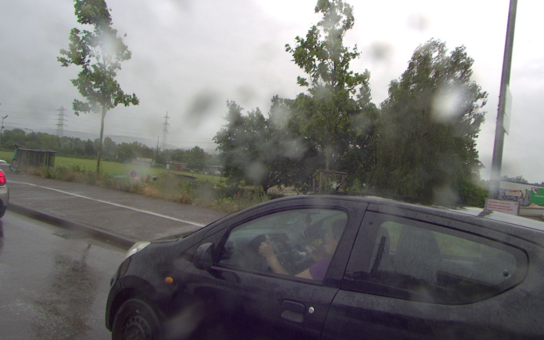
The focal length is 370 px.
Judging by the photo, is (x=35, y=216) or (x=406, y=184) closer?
(x=35, y=216)

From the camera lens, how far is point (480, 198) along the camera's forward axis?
164ft

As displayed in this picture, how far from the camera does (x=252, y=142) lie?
42.9 metres

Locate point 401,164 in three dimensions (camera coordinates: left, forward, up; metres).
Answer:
(-11.77, 32.37, 0.49)

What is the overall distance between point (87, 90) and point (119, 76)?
172cm

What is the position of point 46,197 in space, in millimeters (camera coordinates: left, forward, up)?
(6152, 10521, -737)

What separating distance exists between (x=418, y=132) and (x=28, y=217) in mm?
30569

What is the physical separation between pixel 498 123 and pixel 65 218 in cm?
901

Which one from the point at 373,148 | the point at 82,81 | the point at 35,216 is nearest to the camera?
the point at 35,216

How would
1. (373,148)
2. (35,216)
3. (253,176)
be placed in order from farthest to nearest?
(253,176)
(373,148)
(35,216)

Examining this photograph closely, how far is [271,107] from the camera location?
4707 cm

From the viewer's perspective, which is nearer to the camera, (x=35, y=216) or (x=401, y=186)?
(x=35, y=216)

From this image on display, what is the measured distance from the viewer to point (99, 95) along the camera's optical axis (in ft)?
54.2

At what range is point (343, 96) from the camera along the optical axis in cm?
921

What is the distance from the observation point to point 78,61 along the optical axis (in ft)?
53.1

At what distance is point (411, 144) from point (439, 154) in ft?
22.6

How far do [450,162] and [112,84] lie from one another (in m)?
28.1

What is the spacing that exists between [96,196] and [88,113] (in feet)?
24.5

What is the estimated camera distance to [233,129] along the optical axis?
45.6 meters

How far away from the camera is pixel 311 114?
36.3 ft

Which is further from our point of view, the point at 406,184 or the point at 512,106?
the point at 406,184

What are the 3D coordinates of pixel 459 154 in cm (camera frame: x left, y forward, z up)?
(-1784, 3363, 140)

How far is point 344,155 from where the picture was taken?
45277mm
